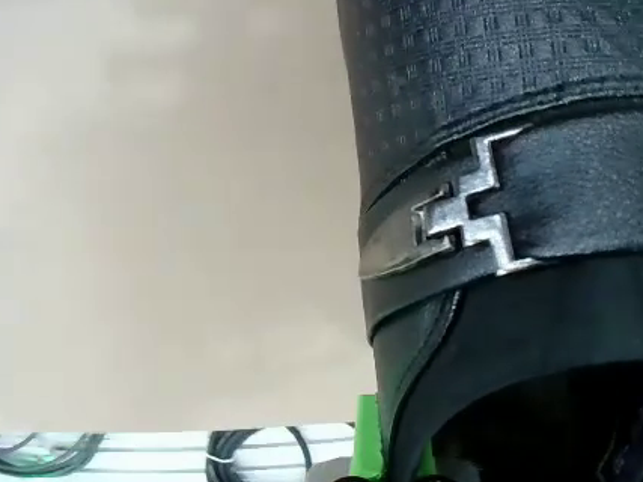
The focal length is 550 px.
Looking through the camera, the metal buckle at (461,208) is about 8 centimeters away.
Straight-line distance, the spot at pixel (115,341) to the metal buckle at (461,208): 22 centimeters.
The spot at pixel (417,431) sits 9 centimeters from the camera.
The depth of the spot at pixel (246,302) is 25 centimeters.
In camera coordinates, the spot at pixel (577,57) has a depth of 7 centimeters.
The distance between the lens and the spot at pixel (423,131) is 9 centimeters.
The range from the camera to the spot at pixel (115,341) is 25 centimeters.
